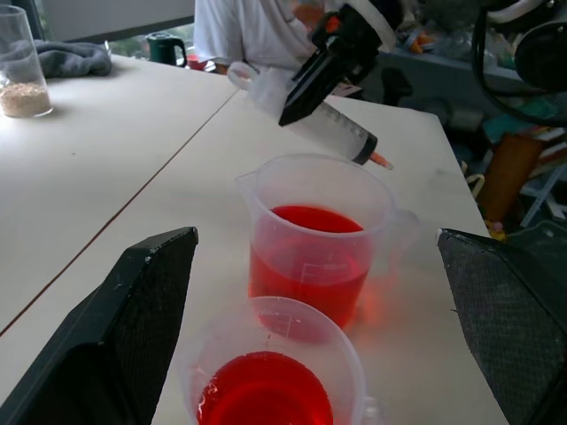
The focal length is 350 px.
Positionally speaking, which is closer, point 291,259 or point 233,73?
point 291,259

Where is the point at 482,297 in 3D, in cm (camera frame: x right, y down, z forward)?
(4.4, 1.9, 7.7)

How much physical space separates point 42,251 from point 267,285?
7.46 inches

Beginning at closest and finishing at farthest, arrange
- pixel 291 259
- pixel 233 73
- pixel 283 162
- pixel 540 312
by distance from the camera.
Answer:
pixel 540 312 → pixel 291 259 → pixel 283 162 → pixel 233 73

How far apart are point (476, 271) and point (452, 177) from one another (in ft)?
1.447

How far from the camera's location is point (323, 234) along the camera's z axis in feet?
0.643

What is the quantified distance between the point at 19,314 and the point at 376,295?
0.262 m

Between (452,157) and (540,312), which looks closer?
(540,312)

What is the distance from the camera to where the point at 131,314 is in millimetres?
62

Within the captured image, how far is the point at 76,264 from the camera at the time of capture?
0.892ft

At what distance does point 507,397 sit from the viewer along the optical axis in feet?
0.225

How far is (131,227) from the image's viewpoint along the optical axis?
1.027 feet

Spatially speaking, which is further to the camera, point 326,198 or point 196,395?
point 326,198

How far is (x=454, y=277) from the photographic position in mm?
89

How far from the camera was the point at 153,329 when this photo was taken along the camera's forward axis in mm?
70

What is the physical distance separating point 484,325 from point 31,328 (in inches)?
10.40

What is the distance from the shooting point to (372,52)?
25.8cm

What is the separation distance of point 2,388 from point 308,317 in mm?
182

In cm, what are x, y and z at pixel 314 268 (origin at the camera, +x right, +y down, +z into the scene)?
(1.9, 3.3, 21.0)

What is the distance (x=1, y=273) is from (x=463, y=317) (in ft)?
1.005

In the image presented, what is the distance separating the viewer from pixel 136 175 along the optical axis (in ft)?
1.251

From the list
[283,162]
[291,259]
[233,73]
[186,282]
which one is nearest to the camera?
[186,282]

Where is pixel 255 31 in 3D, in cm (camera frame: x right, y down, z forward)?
(-7.5, -48.4, 91.4)
